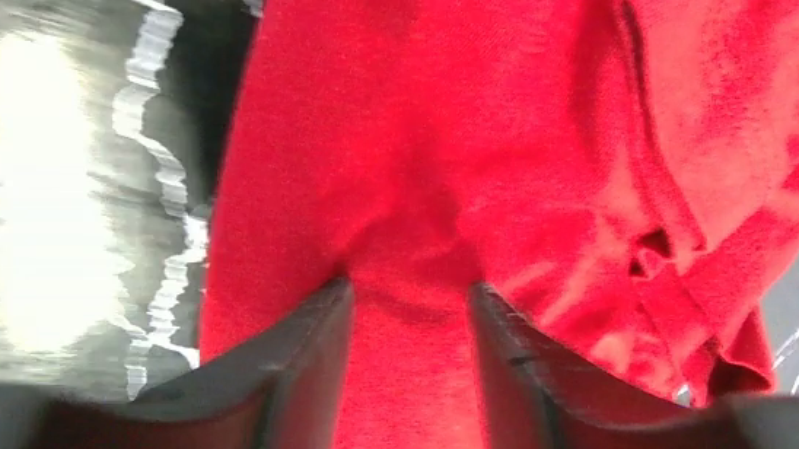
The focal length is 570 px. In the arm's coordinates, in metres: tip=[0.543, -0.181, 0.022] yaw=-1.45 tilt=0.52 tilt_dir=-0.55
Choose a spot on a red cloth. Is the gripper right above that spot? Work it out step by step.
Red cloth: pixel (576, 85)
Going straight down, the gripper lands at: (404, 288)
Offset right in the picture ~ 0.044 m
Offset up in the picture ~ 0.052 m
Picture right, in the arm's axes = (cos(yaw), sin(yaw)) = (cos(-1.45), sin(-1.45)) = (0.121, -0.993)
Picture up, in the arm's axes = (-sin(yaw), cos(yaw)) = (0.993, 0.121)
Move = offset right * picture right + offset up * picture up = 0.044 * (0.121, -0.993) + 0.052 * (0.993, 0.121) = (0.057, -0.037) m
Goal = tip + move = (0.543, -0.181) + (0.057, -0.037) = (0.600, -0.218) m
Distance to move = sqrt(0.057**2 + (-0.037)**2) = 0.068 m
Lined up (within 0.02 m)? 0.068 >= 0.02, so no
